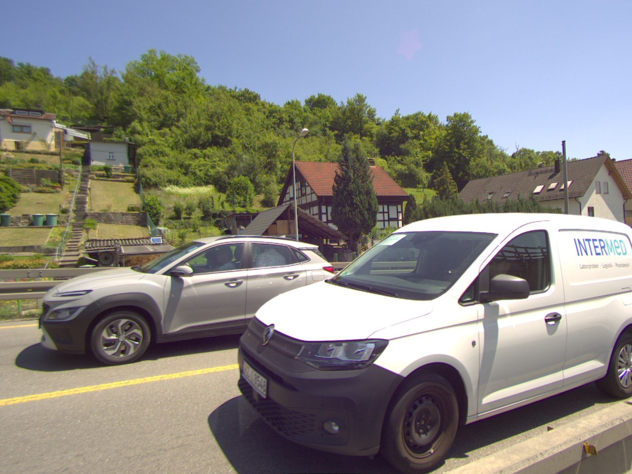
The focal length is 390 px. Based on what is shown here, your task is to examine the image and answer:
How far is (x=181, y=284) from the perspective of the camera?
507 centimetres

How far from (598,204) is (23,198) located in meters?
58.6

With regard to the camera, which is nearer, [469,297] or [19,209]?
[469,297]

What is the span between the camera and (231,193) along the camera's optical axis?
151 feet

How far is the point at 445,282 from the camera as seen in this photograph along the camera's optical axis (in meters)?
3.72

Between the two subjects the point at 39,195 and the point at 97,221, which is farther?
the point at 39,195

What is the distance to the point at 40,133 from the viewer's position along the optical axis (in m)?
52.2

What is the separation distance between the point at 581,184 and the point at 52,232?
160 feet

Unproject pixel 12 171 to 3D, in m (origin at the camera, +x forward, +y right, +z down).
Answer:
(38.53, -29.23, -6.10)

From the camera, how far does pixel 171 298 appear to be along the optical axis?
4.98m

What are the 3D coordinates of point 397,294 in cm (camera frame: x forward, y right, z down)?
(358, 76, 52)

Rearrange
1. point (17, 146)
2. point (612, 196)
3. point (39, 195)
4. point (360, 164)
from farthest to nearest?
point (17, 146) → point (612, 196) → point (39, 195) → point (360, 164)

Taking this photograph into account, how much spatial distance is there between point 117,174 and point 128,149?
31.7 feet

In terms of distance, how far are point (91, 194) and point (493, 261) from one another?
4267cm

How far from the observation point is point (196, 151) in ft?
177

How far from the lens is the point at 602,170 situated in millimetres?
44230

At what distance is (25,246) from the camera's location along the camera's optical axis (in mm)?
23784

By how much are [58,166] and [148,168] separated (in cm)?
883

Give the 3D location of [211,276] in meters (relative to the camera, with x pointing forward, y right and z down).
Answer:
(5.34, -1.42, 0.52)

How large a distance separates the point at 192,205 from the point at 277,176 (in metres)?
22.4

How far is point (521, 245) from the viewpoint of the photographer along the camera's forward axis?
15.8 ft

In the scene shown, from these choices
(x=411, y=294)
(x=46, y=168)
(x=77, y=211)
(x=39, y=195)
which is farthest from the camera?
(x=46, y=168)
